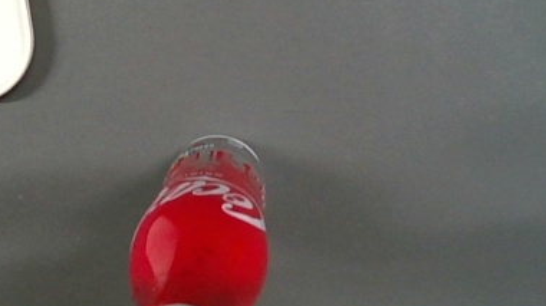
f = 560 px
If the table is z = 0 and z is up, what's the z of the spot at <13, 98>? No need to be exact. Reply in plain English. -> It's 0 cm up.
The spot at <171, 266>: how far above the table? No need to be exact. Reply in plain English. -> Its height is 13 cm.
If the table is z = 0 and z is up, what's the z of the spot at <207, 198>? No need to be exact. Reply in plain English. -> Its height is 10 cm.
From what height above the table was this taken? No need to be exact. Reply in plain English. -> It's 30 cm up.
